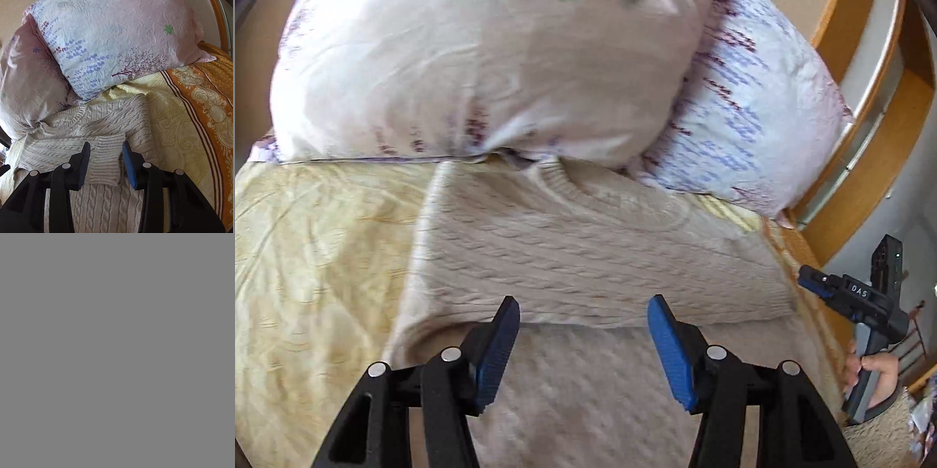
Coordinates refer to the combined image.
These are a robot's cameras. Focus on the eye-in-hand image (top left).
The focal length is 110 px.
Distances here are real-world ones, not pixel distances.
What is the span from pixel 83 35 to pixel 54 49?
108 millimetres

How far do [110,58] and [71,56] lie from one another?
98 mm

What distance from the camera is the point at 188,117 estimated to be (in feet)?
0.522

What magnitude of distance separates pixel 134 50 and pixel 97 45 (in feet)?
0.254

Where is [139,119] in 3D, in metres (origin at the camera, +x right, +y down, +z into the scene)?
(0.037, 0.004, 0.174)

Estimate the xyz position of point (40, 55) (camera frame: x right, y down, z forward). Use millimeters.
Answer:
(-218, -181, 234)

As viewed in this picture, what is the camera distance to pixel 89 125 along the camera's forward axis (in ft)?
0.770

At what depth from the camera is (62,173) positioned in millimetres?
66

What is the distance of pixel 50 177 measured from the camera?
0.065 m

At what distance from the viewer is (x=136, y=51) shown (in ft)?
0.653

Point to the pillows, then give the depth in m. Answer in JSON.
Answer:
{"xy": [115, 44], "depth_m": 0.190}

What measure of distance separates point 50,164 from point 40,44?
0.347 m

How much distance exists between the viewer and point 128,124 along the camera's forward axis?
183 mm

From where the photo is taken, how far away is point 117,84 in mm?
282

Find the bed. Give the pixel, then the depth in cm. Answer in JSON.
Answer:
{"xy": [175, 122], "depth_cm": 16.5}

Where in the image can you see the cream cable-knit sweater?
(106, 201)

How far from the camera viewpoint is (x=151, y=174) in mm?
70

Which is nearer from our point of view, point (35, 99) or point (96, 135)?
point (96, 135)

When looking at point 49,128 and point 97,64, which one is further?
point 49,128

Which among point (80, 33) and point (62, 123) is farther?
point (62, 123)
